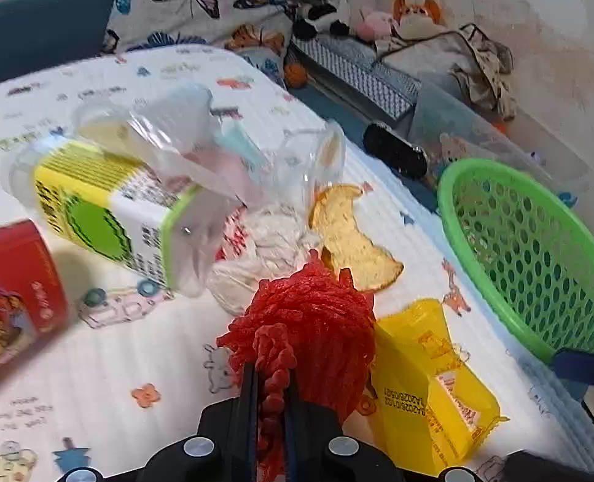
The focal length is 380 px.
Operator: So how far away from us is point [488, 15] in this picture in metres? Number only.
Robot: 0.844
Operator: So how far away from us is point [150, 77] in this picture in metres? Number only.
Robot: 0.397
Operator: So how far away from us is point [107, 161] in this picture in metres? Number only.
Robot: 0.185
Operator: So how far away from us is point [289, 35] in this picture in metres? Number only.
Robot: 1.158
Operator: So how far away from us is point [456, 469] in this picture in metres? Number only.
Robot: 0.066
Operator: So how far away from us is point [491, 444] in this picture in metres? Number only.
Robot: 0.173
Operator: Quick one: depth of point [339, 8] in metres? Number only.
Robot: 1.084
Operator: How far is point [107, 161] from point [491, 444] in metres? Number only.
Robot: 0.268
